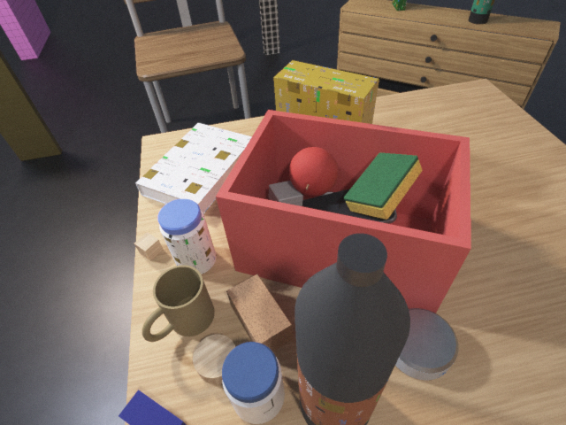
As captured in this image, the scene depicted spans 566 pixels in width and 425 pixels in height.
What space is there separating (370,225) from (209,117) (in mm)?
1780

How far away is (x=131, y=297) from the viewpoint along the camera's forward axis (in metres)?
1.312

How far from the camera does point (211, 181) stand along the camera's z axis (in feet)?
2.260

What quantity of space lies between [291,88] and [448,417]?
499 mm

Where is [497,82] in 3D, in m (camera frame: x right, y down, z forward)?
(0.928, -0.561, 1.608)

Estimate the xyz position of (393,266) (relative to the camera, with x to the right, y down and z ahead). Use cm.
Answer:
(13.7, 6.6, 45.8)

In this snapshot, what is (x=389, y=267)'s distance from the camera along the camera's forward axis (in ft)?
1.522

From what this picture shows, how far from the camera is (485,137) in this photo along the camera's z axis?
0.786 metres

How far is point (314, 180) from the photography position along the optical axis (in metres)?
0.532

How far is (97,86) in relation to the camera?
234.0 cm

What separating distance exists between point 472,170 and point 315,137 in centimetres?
34.5

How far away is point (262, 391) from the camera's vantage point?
381mm

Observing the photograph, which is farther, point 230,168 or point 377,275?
point 230,168

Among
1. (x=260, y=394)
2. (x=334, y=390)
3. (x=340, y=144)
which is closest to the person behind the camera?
(x=334, y=390)

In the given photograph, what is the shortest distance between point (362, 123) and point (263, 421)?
42.2cm

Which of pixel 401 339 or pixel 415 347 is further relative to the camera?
pixel 415 347

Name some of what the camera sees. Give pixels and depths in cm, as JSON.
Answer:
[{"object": "sponge", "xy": [383, 184], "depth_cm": 49.9}, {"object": "book", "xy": [195, 166], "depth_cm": 72.0}, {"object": "mug", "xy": [176, 294], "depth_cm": 54.2}, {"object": "jar", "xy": [253, 382], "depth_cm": 38.7}]

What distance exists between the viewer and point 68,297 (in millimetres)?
1327
